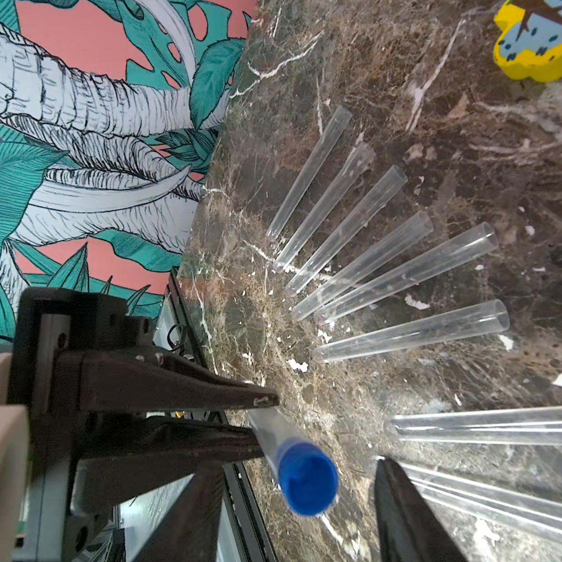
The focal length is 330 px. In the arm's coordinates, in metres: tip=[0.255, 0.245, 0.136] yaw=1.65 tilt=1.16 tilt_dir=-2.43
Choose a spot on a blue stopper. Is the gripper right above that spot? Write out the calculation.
Blue stopper: at (308, 478)
Spot straight below the gripper: (295, 476)
Gap right in the image ≈ 0.006 m
Gap up in the image ≈ 0.001 m
Image right, in the arm's axes = (cos(yaw), sin(yaw)) = (cos(1.65), sin(1.65)) = (-0.079, 0.997)
Image up, in the arm's axes = (-sin(yaw), cos(yaw)) = (-0.997, -0.079)
Move = gap right × image right + gap up × image up = 0.006 × (-0.079, 0.997) + 0.001 × (-0.997, -0.079) = (-0.001, 0.006) m
New position = tip + move = (0.255, 0.245) + (-0.001, 0.006) = (0.254, 0.251) m
Distance to move = √((-0.001)² + 0.006²) = 0.006 m
Lined up (within 0.02 m)? 0.006 < 0.02, so yes
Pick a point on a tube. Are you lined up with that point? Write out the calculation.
Tube: at (481, 319)
Spot straight below the gripper: (295, 476)
Gap right in the image ≈ 0.007 m
Gap up in the image ≈ 0.065 m
Image right, in the arm's axes = (cos(yaw), sin(yaw)) = (cos(1.65), sin(1.65)) = (-0.079, 0.997)
Image up, in the arm's axes = (-sin(yaw), cos(yaw)) = (-0.997, -0.079)
Move = gap right × image right + gap up × image up = 0.007 × (-0.079, 0.997) + 0.065 × (-0.997, -0.079) = (-0.065, 0.002) m
New position = tip + move = (0.255, 0.245) + (-0.065, 0.002) = (0.190, 0.247) m
Distance to move = √((-0.065)² + 0.002²) = 0.065 m
Lined up (within 0.02 m)? 0.065 ≥ 0.02, so no
